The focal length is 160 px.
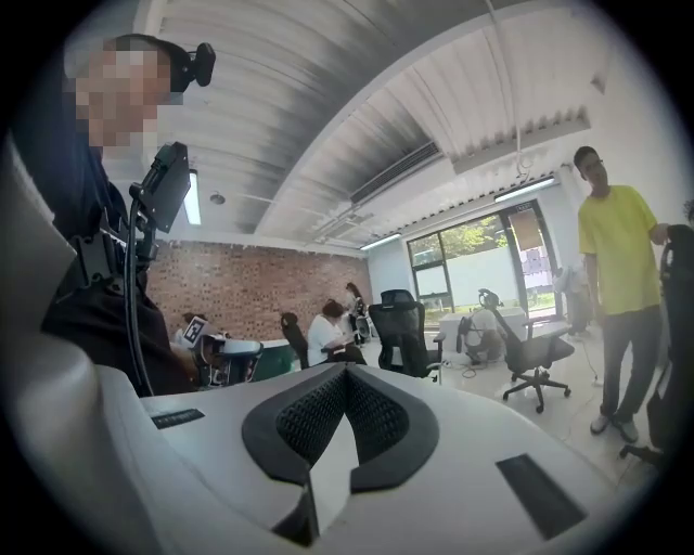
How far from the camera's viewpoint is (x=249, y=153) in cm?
214.1

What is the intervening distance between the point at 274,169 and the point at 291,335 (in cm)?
296.8

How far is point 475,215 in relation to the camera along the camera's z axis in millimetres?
4419

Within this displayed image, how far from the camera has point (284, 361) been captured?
3567 millimetres

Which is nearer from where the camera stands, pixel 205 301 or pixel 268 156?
pixel 268 156

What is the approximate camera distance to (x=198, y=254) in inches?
134.91

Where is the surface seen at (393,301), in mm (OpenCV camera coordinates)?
(568, 308, 1774)

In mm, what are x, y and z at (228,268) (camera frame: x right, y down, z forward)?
(-3067, -166, 3882)

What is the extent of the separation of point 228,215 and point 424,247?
267.37 inches

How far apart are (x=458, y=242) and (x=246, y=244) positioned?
7053mm

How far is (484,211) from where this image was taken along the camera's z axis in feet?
13.81

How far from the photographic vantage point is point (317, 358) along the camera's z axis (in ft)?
6.97

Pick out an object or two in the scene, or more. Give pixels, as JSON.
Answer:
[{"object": "chair", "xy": [673, 324]}]

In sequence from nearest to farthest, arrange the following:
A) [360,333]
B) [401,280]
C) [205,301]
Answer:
[205,301] < [360,333] < [401,280]

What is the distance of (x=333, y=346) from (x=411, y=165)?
10.152 feet

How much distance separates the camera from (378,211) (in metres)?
3.85

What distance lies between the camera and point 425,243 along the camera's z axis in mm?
6099
